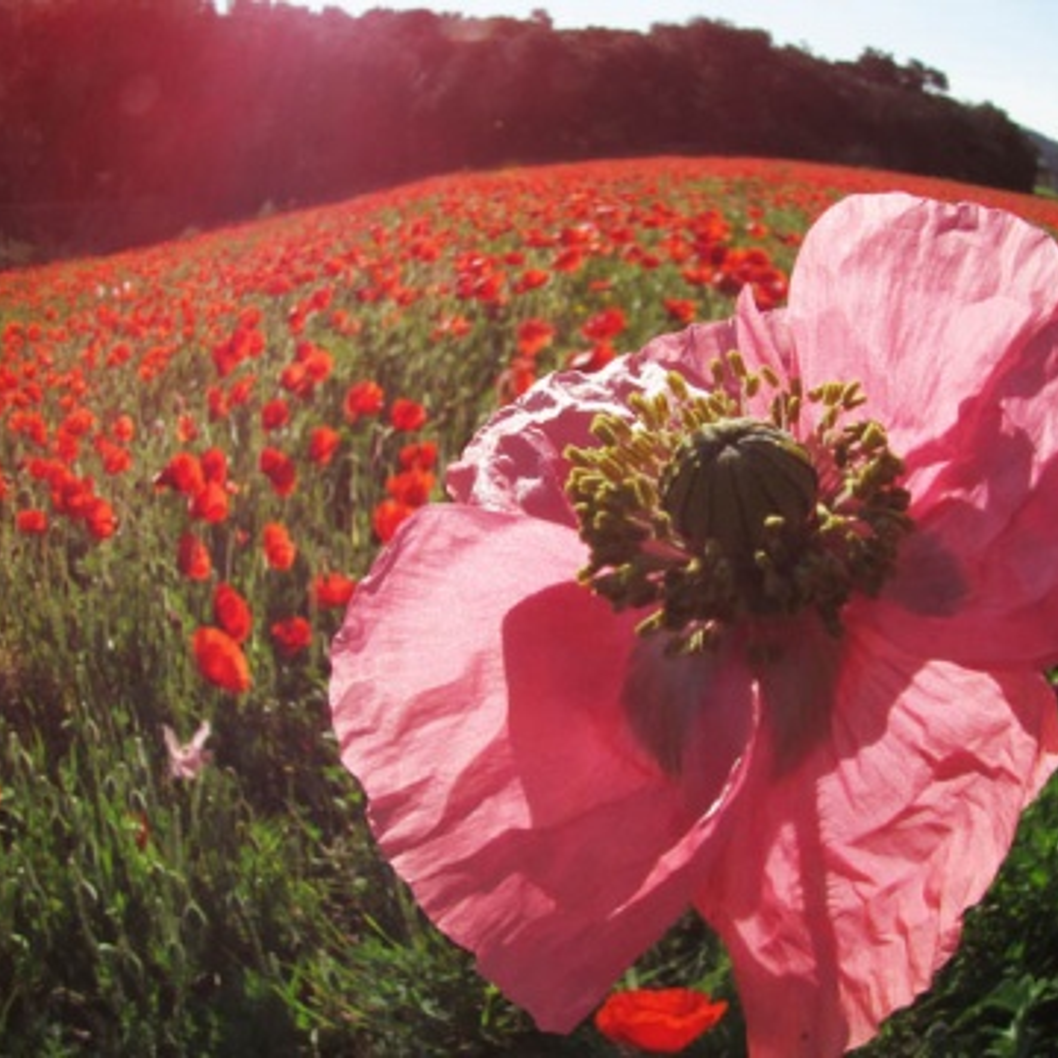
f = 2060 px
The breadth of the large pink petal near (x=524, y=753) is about 48 millimetres.
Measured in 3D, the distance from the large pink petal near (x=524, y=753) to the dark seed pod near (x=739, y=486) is 33 millimetres.
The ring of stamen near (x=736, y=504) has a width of 32 millimetres.
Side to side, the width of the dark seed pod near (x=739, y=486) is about 15 millimetres.
